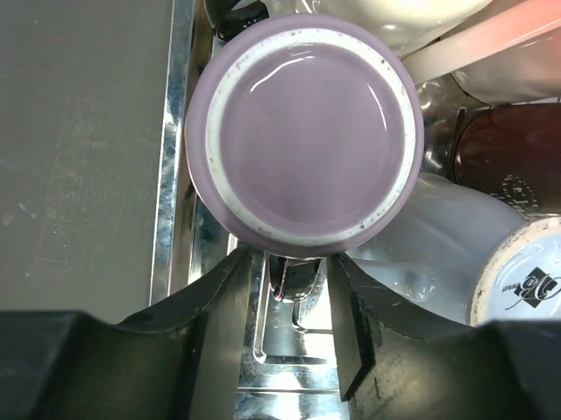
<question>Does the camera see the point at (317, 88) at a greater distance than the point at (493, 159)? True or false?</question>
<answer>False</answer>
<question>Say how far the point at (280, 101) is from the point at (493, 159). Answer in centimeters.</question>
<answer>As the crow flies, the point at (280, 101) to the point at (493, 159) is 13.7 cm.</answer>
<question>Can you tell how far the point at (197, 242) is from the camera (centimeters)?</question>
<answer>Along the camera's viewing axis, the point at (197, 242) is 19.8 cm out.</answer>
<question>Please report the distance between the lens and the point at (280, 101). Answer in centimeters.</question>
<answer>The point at (280, 101) lies at roughly 11.1 cm from the camera.</answer>
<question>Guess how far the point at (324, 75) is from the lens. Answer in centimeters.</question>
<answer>Looking through the camera, the point at (324, 75) is about 11.1 cm away.</answer>
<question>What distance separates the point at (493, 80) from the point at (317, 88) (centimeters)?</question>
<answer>Straight-line distance, the point at (493, 80) to the point at (317, 88): 12.7 cm.</answer>
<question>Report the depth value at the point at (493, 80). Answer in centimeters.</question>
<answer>In this image, the depth of the point at (493, 80) is roughly 18.2 cm.</answer>
